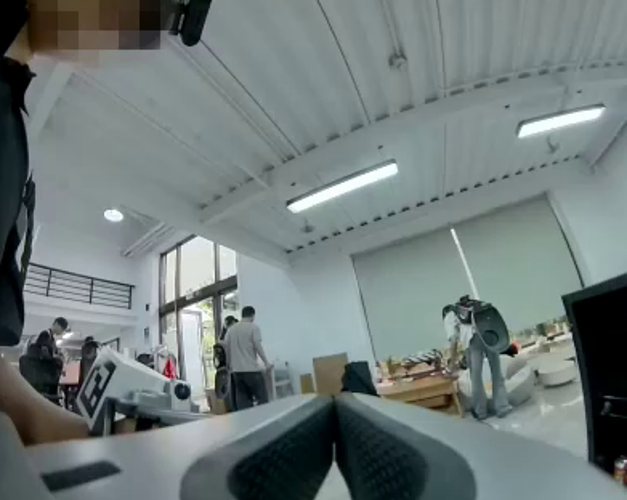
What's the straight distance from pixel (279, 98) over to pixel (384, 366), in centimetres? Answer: 353.2 centimetres
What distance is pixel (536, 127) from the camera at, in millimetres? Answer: 1632 millimetres
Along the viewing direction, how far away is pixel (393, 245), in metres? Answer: 3.827 metres
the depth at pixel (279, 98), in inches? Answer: 68.3 inches
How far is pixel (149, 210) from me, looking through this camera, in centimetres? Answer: 219.4 centimetres
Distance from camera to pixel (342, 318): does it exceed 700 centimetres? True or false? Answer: false
